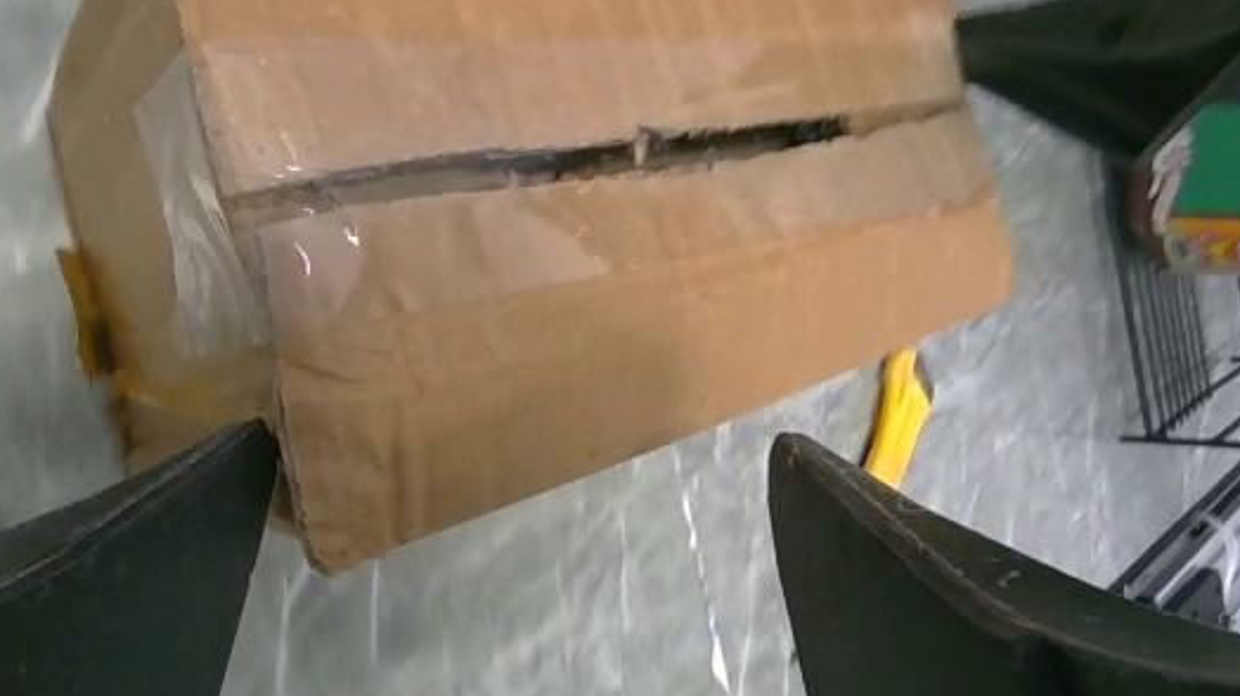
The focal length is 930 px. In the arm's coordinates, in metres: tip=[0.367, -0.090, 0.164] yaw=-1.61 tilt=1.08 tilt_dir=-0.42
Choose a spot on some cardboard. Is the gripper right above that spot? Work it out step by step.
Cardboard: pixel (495, 178)
Going straight down, the gripper lands at: (493, 445)
Offset right in the picture ≈ 0.000 m
Offset up in the picture ≈ 0.045 m
Picture right, in the arm's axes = (cos(yaw), sin(yaw)) = (cos(-1.61), sin(-1.61)) = (-0.039, -0.999)
Picture up, in the arm's axes = (-sin(yaw), cos(yaw)) = (0.999, -0.039)
Move = offset right · picture right + offset up · picture up = 0.000 · (-0.039, -0.999) + 0.045 · (0.999, -0.039) = (0.045, -0.002) m
Target = tip + move = (0.367, -0.090) + (0.045, -0.002) = (0.412, -0.092) m
Length of the move = √(0.045² + (-0.002)²) = 0.045 m
Lined up (within 0.02 m)? 0.045 ≥ 0.02, so no
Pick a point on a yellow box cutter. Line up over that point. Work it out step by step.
Yellow box cutter: pixel (905, 403)
Going straight down, the gripper lands at: (493, 445)
Offset right in the picture ≈ 0.311 m
Offset up in the picture ≈ 0.009 m
Picture right, in the arm's axes = (cos(yaw), sin(yaw)) = (cos(-1.61), sin(-1.61)) = (-0.039, -0.999)
Picture up, in the arm's axes = (-sin(yaw), cos(yaw)) = (0.999, -0.039)
Move = offset right · picture right + offset up · picture up = 0.311 · (-0.039, -0.999) + 0.009 · (0.999, -0.039) = (-0.003, -0.311) m
Target = tip + move = (0.367, -0.090) + (-0.003, -0.311) = (0.364, -0.401) m
Length of the move = √((-0.003)² + (-0.311)²) = 0.311 m
Lined up already (within 0.02 m)? 0.311 ≥ 0.02, so no
